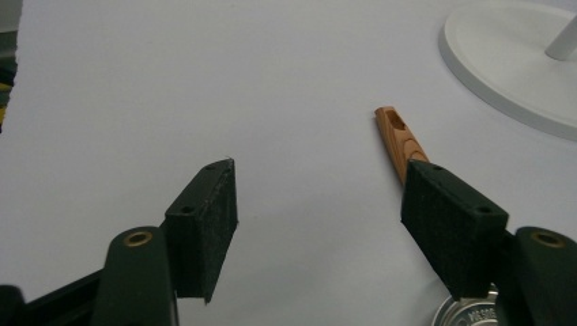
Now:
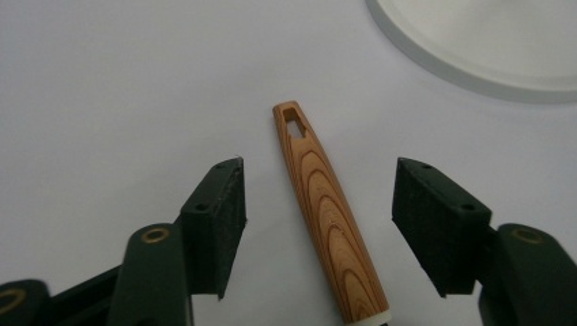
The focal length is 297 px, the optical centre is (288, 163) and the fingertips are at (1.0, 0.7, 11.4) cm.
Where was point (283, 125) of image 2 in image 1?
[386, 120]
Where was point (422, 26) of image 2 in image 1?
[489, 75]
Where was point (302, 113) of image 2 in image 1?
[399, 116]
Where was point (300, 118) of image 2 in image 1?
[399, 118]
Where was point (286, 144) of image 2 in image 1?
[389, 133]
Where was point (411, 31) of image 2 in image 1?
[481, 77]
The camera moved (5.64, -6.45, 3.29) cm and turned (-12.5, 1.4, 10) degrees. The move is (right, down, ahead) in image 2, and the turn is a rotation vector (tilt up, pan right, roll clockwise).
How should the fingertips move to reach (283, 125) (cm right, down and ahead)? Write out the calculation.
In image 1: (386, 120)
Lens distortion: small
Without the rotation = (386, 120) rotated by (12.5, -1.4, -10) degrees = (369, 34)
Parallax in y = 34 - 125 = -91 px
Pixels from centre = 34 - 163 = -129 px
Depth = (focal length * move down - pixels from centre * move ahead) / parallax = (297 * (-6.45) - (-129) * 3.29) / (-91) = (-1915.65 - (-424.41)) / (-91) = -1491.24 / (-91) = 16.4 cm
Right of the camera = (x - centre x) * depth / focal length = (283 - 288) * 16.4 / 297 = -0.3 cm
Down from the camera = (y - centre y) * depth / focal length = (125 - 163) * 16.4 / 297 = -2.1 cm
From the fingertips = (right, down, depth) - fingertips = (-0.3, -2.1, 16.4) - (1.0, 0.7, 11.4) = (-1.3, -2.8, 5.0) cm
Between the fingers? no
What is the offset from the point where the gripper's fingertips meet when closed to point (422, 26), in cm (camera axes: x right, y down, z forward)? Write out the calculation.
In image 1: (489, 75)
Lens distortion: small
Without the rotation = (489, 75) rotated by (12.5, -1.4, -10) degrees = (474, -37)
Parallax in y = -37 - 26 = -63 px
Pixels from centre = -37 - 163 = -200 px
Depth = (focal length * move down - pixels from centre * move ahead) / parallax = (297 * (-6.45) - (-200) * 3.29) / (-63) = (-1915.65 - (-658)) / (-63) = -1257.65 / (-63) = 20.0 cm
Right of the camera = (x - centre x) * depth / focal length = (422 - 288) * 20.0 / 297 = 9.0 cm
Down from the camera = (y - centre y) * depth / focal length = (26 - 163) * 20.0 / 297 = -9.2 cm
From the fingertips = (right, down, depth) - fingertips = (9.0, -9.2, 20.0) - (1.0, 0.7, 11.4) = (8.0, -9.9, 8.6) cm
Between the fingers? no
